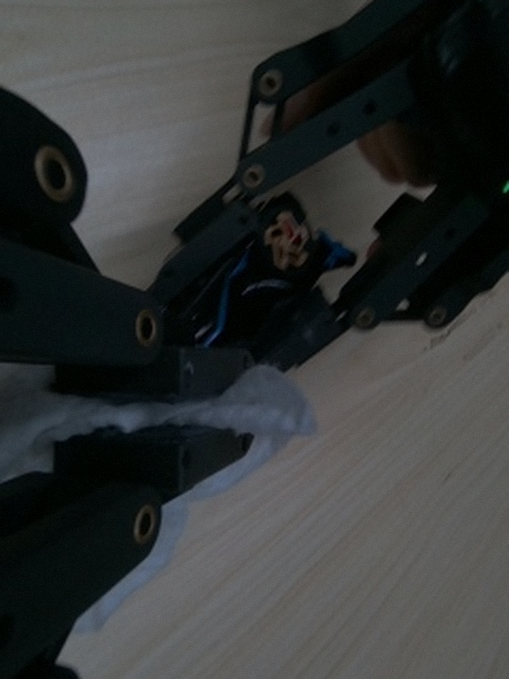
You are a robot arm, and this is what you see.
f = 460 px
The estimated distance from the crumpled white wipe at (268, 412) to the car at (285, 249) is 0.066 m.
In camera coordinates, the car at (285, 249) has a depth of 0.141 m.
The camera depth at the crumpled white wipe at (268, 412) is 0.090 m.
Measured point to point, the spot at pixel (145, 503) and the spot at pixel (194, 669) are 0.157 m apart.
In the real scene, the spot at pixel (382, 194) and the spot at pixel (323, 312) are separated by 0.158 m, point to point.
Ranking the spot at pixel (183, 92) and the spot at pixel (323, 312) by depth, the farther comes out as the spot at pixel (183, 92).
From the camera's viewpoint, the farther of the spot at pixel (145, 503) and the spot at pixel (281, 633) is the spot at pixel (281, 633).
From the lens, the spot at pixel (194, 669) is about 0.182 m away.
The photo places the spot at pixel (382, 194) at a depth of 0.269 m.
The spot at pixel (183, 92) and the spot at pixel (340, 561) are 0.232 m apart.
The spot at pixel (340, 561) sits 0.231 m from the camera.
